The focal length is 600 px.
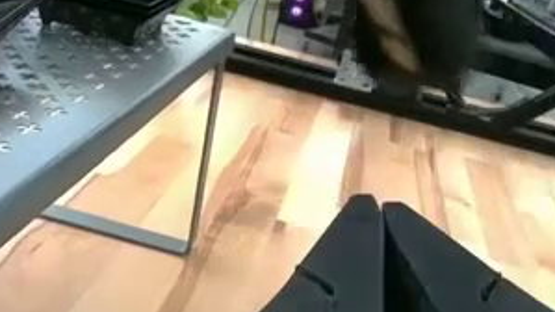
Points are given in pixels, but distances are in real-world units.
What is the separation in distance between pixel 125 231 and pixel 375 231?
1.200ft

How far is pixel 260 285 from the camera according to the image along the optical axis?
40.7cm

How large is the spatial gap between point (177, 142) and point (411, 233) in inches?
19.37

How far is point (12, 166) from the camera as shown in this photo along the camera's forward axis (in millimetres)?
175

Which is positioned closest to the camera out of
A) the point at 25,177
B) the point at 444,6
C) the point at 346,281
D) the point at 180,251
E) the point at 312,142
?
the point at 346,281

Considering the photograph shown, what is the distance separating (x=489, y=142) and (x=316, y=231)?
0.356 meters

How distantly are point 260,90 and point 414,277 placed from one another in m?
0.671

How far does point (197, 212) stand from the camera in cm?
41.6

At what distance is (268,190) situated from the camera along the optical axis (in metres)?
0.526

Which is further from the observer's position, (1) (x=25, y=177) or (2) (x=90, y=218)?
(2) (x=90, y=218)

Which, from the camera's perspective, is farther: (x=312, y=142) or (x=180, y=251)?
(x=312, y=142)

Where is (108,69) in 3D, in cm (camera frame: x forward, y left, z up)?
(25.7, 7.0, 3.6)

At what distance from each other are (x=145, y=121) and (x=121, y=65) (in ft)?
0.120

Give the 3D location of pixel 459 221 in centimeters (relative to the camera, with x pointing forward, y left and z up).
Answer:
(53.5, -16.5, -5.9)

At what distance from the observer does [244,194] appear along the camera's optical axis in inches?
20.17

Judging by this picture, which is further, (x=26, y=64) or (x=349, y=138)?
(x=349, y=138)

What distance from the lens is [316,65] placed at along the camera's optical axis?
807 mm

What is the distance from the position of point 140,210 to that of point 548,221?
1.260ft

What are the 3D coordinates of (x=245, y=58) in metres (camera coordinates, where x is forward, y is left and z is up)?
(0.774, 0.039, 0.126)

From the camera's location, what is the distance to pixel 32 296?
35.9 cm

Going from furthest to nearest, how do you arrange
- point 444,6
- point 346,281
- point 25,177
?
1. point 444,6
2. point 25,177
3. point 346,281

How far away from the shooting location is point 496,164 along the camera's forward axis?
671mm

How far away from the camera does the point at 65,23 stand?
294 mm
